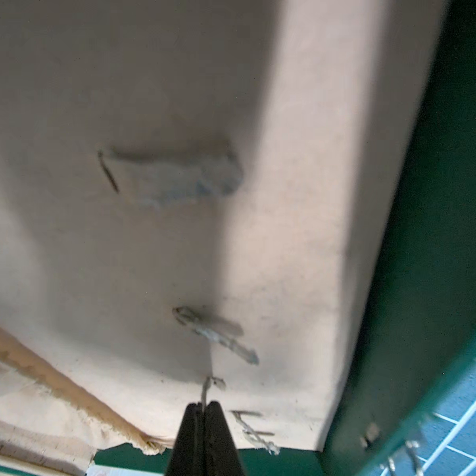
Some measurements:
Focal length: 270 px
TCP lateral offset to the thin metal hook at [212, 382] (cm; count left as positive) ... -0.3
